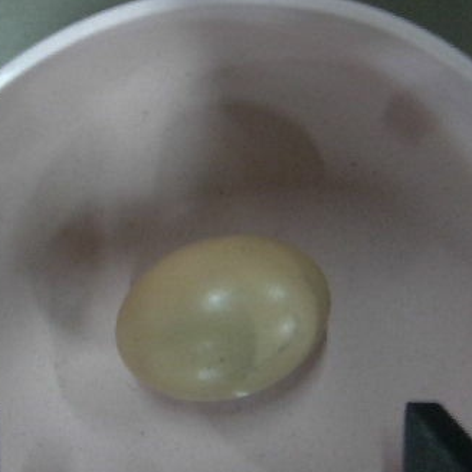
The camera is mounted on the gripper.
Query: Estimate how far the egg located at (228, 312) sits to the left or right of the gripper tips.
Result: 0.9 cm right.
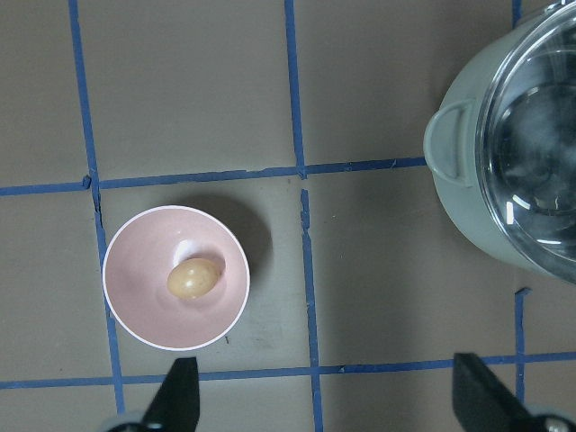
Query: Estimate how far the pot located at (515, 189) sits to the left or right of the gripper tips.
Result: 20.9 cm right.
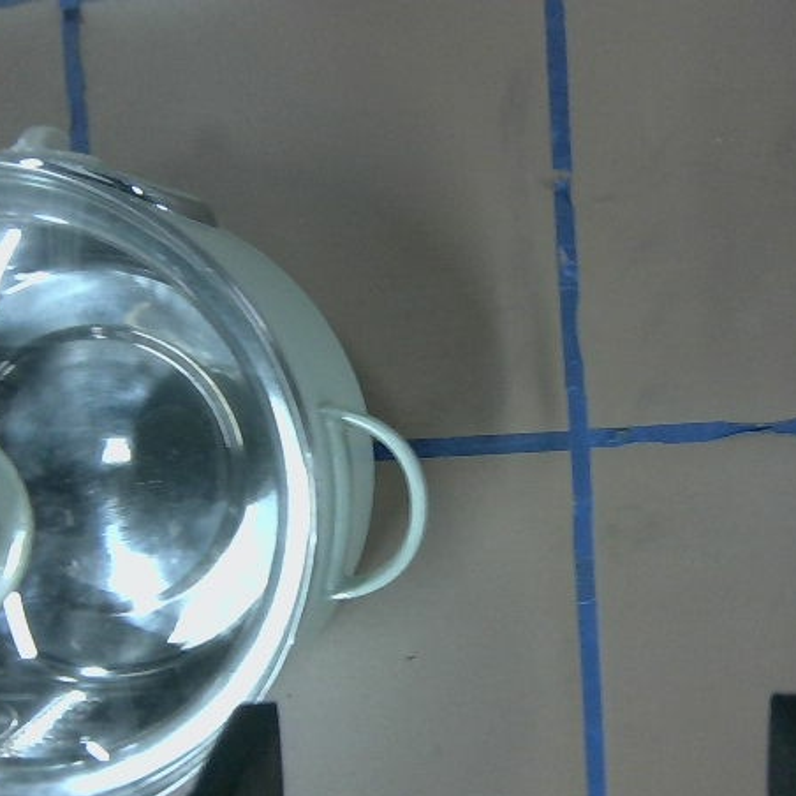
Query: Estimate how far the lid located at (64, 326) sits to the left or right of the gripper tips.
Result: 18.8 cm left.
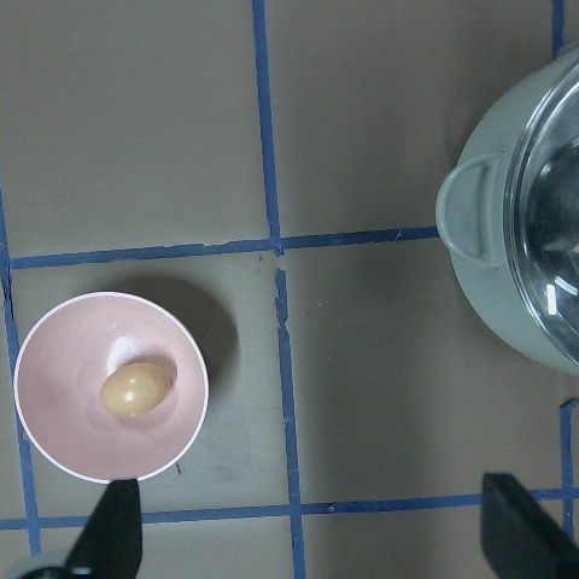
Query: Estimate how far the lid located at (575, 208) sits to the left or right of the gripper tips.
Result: 22.0 cm right.
